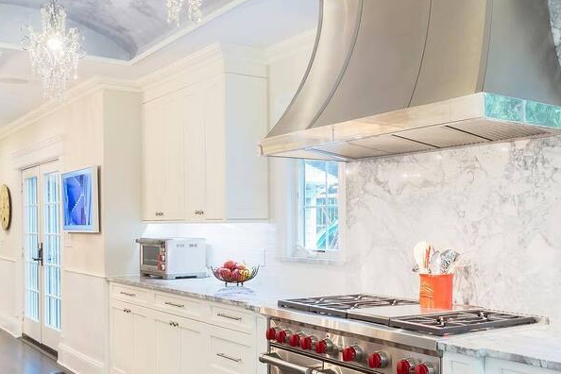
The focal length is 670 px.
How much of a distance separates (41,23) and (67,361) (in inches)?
121

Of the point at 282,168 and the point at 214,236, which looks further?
the point at 214,236

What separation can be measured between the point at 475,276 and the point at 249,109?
2.18 metres

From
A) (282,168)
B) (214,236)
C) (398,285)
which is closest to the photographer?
(398,285)

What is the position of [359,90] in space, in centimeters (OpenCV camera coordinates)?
(36, -44, 307)

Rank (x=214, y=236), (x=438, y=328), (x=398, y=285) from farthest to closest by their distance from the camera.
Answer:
(x=214, y=236)
(x=398, y=285)
(x=438, y=328)

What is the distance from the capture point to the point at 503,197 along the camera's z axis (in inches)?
115

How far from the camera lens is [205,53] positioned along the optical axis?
15.4 feet

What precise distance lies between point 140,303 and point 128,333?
34cm

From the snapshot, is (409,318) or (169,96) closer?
(409,318)

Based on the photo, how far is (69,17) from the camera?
5.00 m

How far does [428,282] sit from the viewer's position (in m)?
3.05

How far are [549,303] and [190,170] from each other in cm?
294

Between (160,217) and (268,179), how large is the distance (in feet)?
3.78

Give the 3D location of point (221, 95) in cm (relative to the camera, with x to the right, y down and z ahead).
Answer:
(-39, -61, 459)

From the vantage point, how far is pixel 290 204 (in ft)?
14.7

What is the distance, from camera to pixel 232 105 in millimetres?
4589

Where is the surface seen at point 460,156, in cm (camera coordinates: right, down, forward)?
(86, -15, 315)

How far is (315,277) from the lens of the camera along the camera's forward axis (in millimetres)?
4147

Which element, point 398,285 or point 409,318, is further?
point 398,285

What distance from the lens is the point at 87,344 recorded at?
19.0 ft

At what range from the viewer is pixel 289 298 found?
11.7 ft

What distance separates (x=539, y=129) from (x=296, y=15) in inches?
70.9
